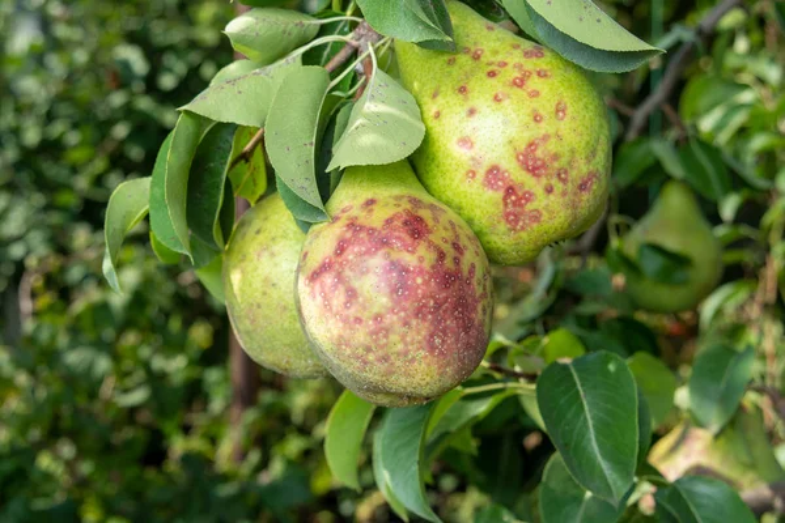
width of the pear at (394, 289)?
The span of the pear at (394, 289) from edge to edge is 0.067 metres.
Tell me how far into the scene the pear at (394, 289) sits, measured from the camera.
The pear at (394, 289) is at a depth of 0.460 metres.
